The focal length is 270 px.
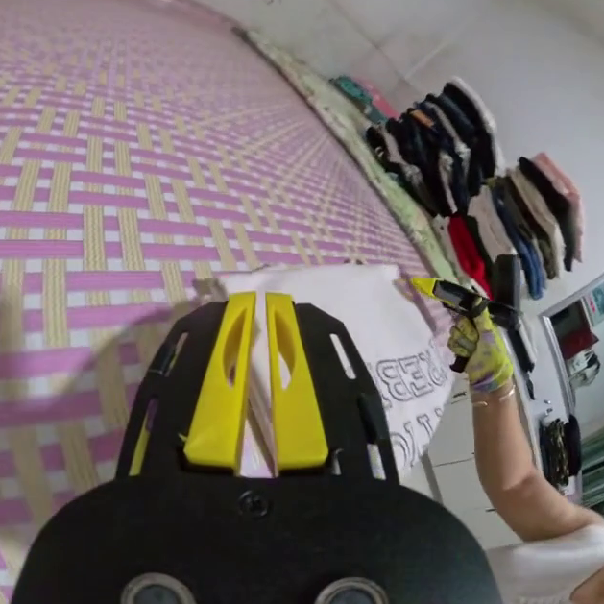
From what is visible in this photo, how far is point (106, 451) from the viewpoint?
0.104 m

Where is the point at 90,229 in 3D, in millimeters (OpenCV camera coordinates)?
(-148, -51, 149)

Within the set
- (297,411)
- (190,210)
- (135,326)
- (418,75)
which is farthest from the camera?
(418,75)

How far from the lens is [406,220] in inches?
28.67

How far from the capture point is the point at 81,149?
16.8 centimetres

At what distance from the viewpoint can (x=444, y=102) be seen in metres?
0.753

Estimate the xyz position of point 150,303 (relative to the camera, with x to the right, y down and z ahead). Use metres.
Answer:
(-0.099, 0.002, 0.158)

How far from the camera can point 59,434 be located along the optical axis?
0.091 metres

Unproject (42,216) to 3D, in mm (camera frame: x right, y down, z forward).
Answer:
(-179, -60, 126)

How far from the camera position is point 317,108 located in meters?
0.845

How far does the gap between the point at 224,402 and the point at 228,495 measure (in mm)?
28

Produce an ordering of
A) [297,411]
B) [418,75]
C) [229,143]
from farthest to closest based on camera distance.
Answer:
[418,75], [229,143], [297,411]

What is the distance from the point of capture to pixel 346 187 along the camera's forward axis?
57.1 centimetres

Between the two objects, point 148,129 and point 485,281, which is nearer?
point 148,129

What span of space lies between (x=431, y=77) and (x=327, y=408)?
8.666ft

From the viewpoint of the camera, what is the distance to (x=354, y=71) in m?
1.568

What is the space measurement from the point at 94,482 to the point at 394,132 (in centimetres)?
107.3

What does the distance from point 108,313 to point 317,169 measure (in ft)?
1.593

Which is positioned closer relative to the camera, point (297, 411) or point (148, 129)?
point (297, 411)

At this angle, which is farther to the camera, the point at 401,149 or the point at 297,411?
the point at 401,149

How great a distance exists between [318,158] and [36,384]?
2.022 ft

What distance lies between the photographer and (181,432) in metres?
0.062

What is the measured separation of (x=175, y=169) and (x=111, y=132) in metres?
0.086
